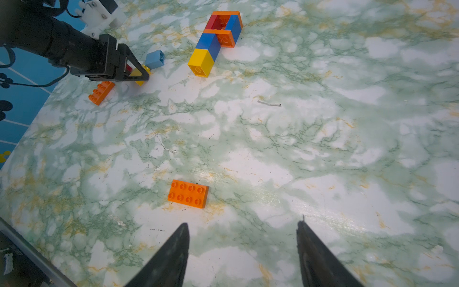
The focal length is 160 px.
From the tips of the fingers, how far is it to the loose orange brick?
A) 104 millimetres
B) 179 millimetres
B
